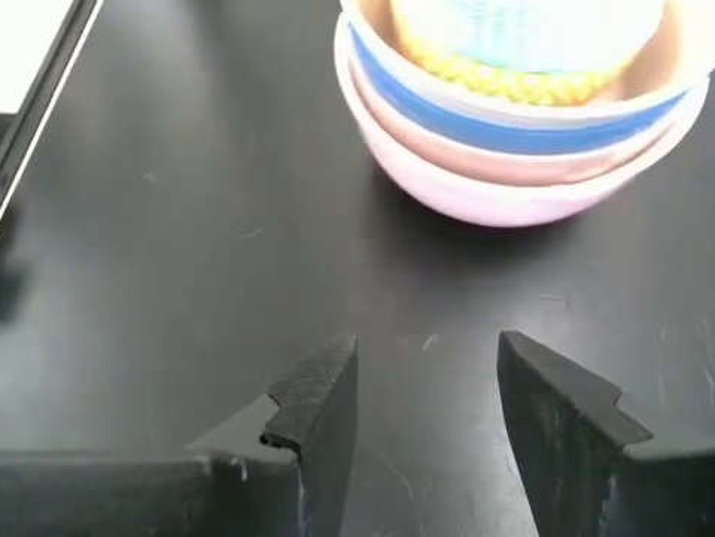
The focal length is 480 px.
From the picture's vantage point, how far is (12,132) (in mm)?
365

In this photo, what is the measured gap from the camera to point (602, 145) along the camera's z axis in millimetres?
191

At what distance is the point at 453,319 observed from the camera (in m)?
0.284

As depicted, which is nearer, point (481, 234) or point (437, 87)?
point (437, 87)

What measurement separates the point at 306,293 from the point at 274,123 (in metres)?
0.136

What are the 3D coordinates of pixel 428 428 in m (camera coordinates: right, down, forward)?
(0.039, 0.087, 0.260)

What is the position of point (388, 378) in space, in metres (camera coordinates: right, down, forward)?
(0.018, 0.062, 0.273)

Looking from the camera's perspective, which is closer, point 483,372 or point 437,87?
point 437,87

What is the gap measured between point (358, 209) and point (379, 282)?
54 millimetres

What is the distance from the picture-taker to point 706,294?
280 mm

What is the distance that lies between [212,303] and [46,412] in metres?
0.109

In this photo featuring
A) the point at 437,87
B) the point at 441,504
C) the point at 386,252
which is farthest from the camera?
the point at 386,252

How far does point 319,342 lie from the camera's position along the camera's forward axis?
285mm

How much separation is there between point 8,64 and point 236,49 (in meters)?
0.187

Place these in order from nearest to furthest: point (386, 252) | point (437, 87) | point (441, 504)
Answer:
point (437, 87)
point (441, 504)
point (386, 252)

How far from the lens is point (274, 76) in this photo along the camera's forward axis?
0.372m

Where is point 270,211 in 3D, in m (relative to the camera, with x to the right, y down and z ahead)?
(-0.058, -0.038, 0.323)

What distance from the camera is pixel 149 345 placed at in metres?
0.291

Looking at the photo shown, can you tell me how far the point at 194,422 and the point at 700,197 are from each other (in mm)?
345

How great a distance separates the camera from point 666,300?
11.05 inches

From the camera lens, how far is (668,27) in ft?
0.759

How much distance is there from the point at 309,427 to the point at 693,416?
0.274 meters

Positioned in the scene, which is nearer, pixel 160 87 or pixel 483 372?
pixel 483 372
